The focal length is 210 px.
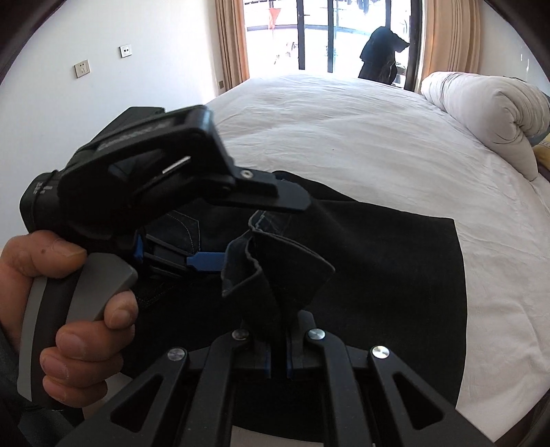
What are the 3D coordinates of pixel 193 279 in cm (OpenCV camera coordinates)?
(-7.4, 3.9, 17.9)

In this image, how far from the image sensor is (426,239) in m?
0.205

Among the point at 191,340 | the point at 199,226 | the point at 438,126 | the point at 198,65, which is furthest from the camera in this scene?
the point at 198,65

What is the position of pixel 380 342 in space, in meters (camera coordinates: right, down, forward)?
(0.087, 0.088, 0.145)

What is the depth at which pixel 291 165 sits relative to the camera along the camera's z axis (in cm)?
31.3

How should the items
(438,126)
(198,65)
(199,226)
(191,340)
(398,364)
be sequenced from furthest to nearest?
(198,65) → (438,126) → (199,226) → (191,340) → (398,364)

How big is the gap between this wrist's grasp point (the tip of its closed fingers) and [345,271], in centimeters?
8.3

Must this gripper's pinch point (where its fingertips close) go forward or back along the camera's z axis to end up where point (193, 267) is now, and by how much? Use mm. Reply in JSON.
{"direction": "forward", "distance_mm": 44}

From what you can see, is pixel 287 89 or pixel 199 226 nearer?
pixel 199 226

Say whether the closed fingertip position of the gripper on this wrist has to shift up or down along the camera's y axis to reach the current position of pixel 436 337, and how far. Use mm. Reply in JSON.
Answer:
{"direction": "down", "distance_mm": 58}

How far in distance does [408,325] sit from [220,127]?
0.487m

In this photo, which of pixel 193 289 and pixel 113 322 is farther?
pixel 193 289

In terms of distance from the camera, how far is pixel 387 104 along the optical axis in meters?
0.652

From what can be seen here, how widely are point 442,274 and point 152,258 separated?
275 mm

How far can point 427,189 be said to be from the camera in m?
0.285

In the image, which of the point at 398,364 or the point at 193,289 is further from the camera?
the point at 193,289

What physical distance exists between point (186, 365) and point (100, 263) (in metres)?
0.082

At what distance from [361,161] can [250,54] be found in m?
2.794

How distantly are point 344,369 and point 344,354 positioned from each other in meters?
0.010

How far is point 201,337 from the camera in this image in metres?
0.153

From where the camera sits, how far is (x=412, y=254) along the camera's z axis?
195 millimetres

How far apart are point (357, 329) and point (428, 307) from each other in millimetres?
82

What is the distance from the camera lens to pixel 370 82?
1.083 meters

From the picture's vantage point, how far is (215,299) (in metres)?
0.170

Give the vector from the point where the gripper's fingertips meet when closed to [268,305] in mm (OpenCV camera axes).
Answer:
(-4, -9, -47)

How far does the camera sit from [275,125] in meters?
0.421

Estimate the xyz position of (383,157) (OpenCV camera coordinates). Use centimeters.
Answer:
(20.0, -14.6, 34.1)
